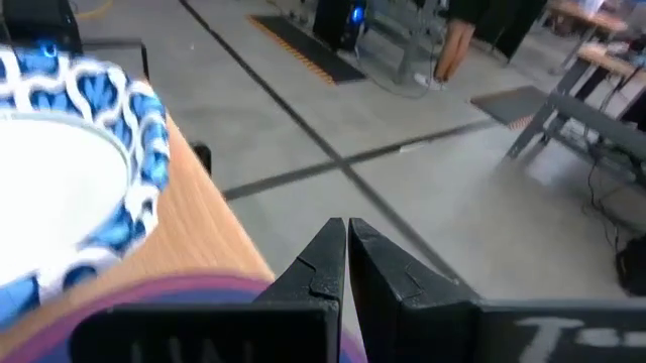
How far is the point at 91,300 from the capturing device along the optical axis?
14.7cm

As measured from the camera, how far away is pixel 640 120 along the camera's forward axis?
2069 mm

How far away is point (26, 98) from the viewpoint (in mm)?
184

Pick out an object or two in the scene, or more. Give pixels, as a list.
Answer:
- purple bowl [193, 295]

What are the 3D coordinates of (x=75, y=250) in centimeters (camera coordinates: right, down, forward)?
(-8.3, 2.3, 11.0)

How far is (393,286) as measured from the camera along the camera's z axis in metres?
0.064

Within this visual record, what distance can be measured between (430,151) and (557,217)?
0.854m

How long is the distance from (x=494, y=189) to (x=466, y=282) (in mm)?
846

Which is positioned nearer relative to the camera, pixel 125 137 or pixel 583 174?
pixel 125 137

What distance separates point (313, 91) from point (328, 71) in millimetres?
432

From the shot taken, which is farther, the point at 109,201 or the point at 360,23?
the point at 360,23

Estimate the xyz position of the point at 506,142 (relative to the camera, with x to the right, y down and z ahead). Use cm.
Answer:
(144.9, -30.2, 256.0)

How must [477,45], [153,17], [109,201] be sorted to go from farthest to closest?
[477,45], [153,17], [109,201]

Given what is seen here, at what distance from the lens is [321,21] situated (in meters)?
3.173

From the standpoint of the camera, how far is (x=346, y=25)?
9.902ft

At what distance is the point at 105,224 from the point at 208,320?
109mm

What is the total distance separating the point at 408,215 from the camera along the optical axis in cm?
171.2

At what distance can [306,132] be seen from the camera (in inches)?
81.87
